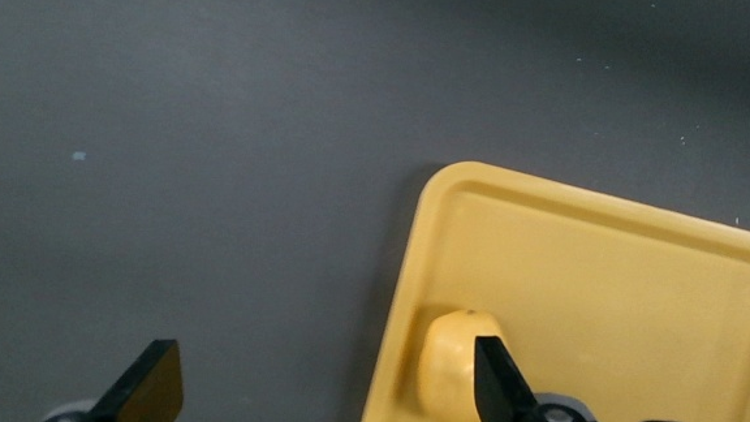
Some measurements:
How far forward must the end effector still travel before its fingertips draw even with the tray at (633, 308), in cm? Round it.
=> approximately 23 cm
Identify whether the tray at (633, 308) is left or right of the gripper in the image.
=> right
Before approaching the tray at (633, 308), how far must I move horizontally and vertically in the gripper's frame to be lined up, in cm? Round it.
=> right by 23 cm / down by 6 cm
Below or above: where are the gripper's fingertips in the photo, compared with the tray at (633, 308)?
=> below
